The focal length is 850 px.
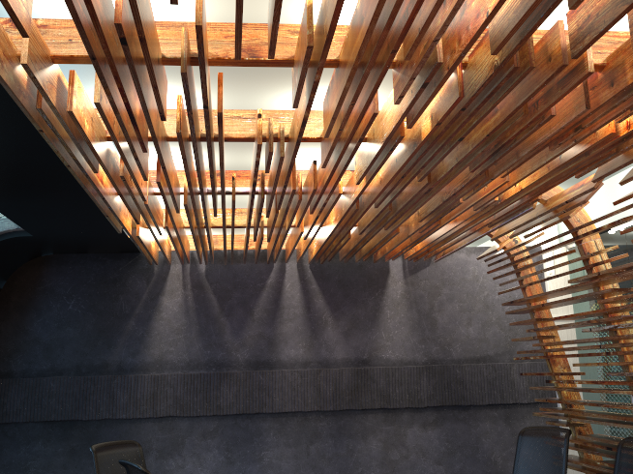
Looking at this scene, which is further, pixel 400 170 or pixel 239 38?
pixel 400 170

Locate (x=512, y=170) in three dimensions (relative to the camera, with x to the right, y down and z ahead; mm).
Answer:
(1275, -429, 5486)

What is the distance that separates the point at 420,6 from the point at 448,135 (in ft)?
5.89

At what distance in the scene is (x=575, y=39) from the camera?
333cm

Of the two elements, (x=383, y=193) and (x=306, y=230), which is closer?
(x=383, y=193)

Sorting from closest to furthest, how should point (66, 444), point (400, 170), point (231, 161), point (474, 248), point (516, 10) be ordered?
point (516, 10) → point (400, 170) → point (231, 161) → point (66, 444) → point (474, 248)

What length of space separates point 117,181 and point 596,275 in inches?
142

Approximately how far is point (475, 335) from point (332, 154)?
17.9 feet

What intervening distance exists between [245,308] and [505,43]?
708cm

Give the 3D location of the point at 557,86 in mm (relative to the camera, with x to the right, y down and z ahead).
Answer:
(1138, -706, 3926)

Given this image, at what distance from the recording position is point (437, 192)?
6.61 metres

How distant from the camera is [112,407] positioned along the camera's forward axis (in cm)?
965

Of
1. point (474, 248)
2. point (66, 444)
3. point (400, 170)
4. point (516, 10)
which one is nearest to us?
point (516, 10)

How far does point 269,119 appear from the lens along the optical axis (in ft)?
16.0

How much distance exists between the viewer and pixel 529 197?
6.49m

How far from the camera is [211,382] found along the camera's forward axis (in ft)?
32.1

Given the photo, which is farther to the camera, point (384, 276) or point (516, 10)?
point (384, 276)

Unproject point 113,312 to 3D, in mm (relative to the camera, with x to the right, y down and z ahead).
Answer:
(-2259, 822, 9812)

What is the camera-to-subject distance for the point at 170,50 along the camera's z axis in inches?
149

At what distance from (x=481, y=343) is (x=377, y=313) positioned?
1.26 metres

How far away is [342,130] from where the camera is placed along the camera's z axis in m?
4.40

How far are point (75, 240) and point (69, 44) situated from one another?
5198mm

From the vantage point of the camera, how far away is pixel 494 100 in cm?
399
